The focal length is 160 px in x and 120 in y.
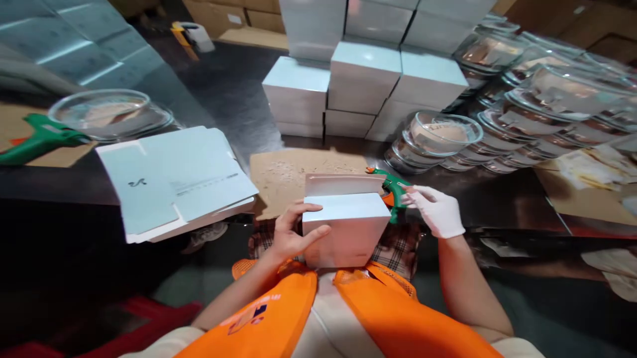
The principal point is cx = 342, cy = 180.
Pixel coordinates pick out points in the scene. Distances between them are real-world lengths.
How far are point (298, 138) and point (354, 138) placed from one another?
0.196 meters

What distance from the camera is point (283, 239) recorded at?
24.5 cm

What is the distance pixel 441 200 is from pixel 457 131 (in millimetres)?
231

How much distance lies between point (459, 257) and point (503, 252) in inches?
54.75

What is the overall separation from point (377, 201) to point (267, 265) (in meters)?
0.231

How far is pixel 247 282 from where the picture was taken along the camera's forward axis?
265 millimetres

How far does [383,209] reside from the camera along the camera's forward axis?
259 millimetres

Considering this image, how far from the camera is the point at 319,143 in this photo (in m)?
0.538

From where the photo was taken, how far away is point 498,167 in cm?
54.2

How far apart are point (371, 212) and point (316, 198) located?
0.096 meters

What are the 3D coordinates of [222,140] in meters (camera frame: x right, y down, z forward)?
(-0.308, -0.135, 0.405)

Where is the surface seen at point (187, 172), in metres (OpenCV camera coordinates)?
(-0.334, -0.022, 0.342)

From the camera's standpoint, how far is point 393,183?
1.396 ft

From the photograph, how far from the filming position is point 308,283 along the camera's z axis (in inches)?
10.62

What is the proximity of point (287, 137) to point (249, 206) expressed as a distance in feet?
1.037

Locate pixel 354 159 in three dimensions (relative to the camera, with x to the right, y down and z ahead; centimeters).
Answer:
(3.9, -8.5, 49.2)

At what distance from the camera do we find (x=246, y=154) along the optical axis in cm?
51.3

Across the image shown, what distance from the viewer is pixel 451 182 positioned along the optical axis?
26.28 inches
